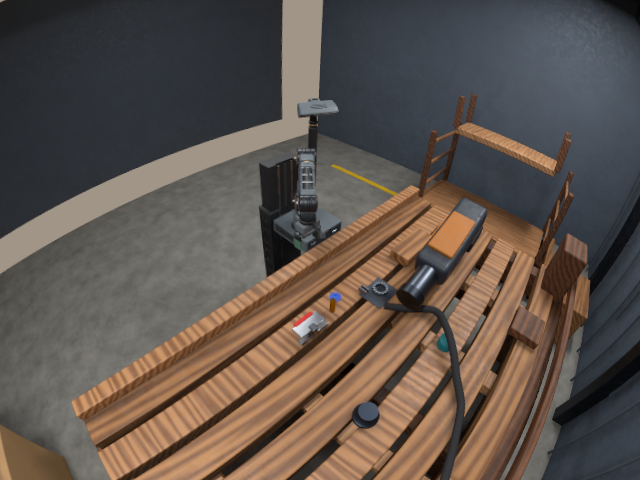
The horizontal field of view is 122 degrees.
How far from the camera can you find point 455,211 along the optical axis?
1386 millimetres

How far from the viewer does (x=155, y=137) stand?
4.406 metres

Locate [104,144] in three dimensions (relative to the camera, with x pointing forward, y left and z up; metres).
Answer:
(3.758, 3.443, 1.526)

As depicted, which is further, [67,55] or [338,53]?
[338,53]

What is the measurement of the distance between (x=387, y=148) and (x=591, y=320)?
3.844m

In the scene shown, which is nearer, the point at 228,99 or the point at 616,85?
the point at 616,85

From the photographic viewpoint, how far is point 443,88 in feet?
11.498

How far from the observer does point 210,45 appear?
165.80 inches

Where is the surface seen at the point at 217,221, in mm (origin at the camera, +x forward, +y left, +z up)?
(3296, 1175, 212)

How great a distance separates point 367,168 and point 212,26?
367.7cm

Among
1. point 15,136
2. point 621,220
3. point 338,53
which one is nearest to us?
point 621,220

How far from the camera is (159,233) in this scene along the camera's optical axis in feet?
10.140

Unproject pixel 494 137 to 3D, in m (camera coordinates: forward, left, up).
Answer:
(2.561, -1.768, 1.039)

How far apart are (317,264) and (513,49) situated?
351.5cm

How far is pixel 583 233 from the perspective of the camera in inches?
112.88

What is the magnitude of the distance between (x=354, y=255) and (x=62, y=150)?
464.8 cm

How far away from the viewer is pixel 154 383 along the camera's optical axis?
987 mm

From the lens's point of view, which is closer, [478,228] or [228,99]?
[478,228]

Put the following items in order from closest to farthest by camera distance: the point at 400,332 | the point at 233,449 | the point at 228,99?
the point at 233,449, the point at 400,332, the point at 228,99

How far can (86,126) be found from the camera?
3381mm

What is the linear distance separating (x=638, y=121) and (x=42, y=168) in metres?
7.900

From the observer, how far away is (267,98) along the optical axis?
18.763 ft

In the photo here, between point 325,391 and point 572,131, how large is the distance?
3820 mm
